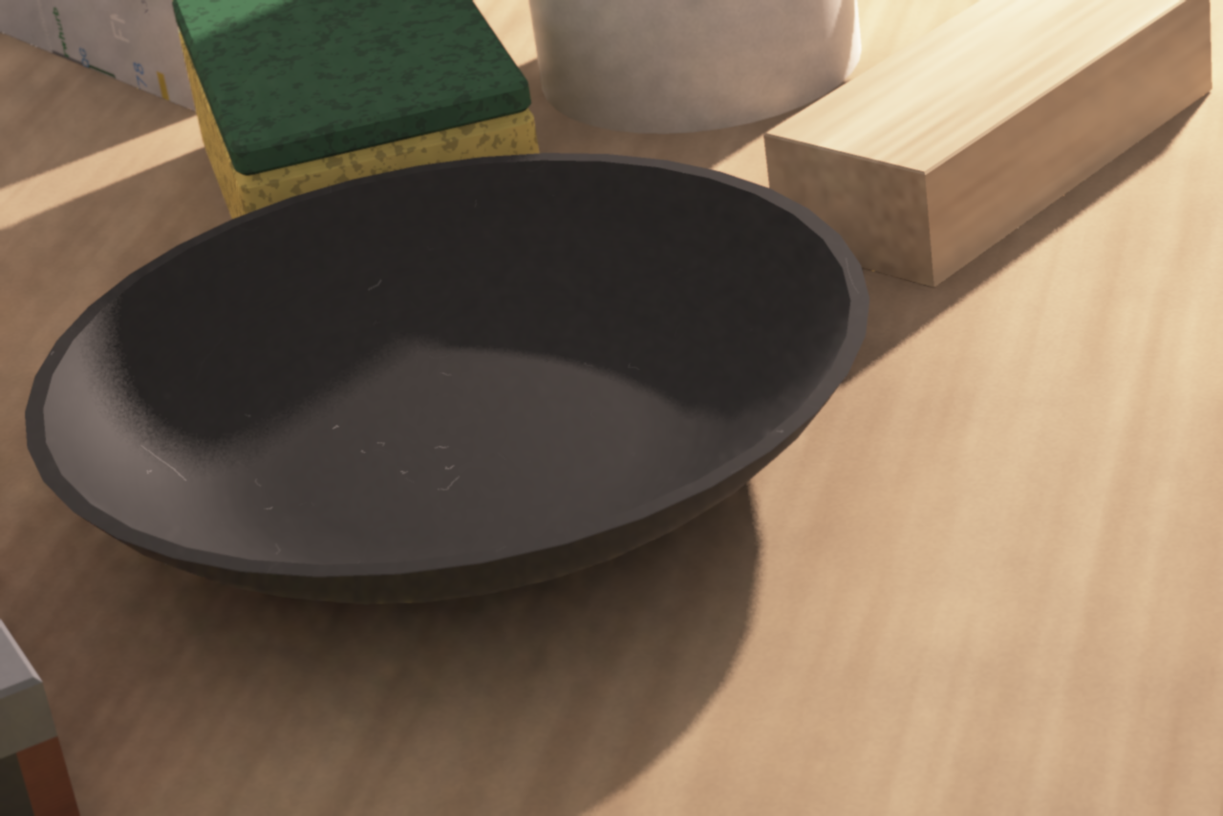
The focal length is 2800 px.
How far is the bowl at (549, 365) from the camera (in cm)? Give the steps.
True span ~ 13.3 cm
Edges: (26, 437), (866, 323)
Apparent span = sqrt((866 - 26)**2 + (437 - 323)**2) = 848 px
Distance from the camera = focal length * true span / apparent span = 2800 * 13.3 / 848 = 43.9 cm
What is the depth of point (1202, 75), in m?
0.546
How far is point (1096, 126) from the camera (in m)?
0.521
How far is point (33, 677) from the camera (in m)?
0.374
